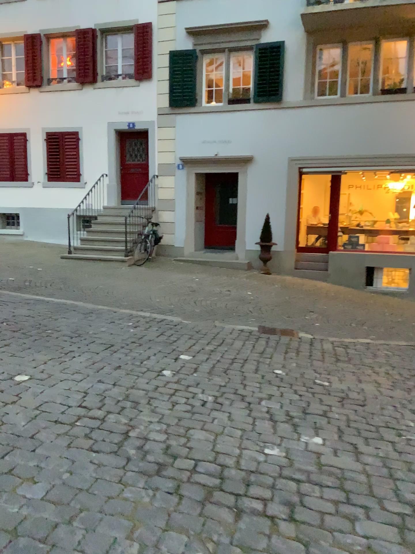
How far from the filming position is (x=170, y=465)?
8.07 ft

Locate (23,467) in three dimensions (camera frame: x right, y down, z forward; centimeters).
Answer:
(-92, 99, 231)

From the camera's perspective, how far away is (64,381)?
140 inches

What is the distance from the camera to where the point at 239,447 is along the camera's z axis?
2.75m

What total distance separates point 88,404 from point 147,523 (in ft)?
4.32

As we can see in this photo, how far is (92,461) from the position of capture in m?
2.42

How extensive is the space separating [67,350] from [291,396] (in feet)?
6.92

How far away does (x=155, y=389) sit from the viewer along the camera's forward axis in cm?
356

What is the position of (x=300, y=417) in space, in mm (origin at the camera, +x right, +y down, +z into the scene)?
(676, 1056, 3299)

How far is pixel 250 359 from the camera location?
4.66 metres

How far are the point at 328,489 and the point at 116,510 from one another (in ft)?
3.57

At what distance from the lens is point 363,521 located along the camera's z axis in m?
2.13

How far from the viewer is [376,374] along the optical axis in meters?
4.54

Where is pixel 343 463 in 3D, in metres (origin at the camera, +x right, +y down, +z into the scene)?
(0.80, 1.12, 2.67)

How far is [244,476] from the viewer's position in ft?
7.97
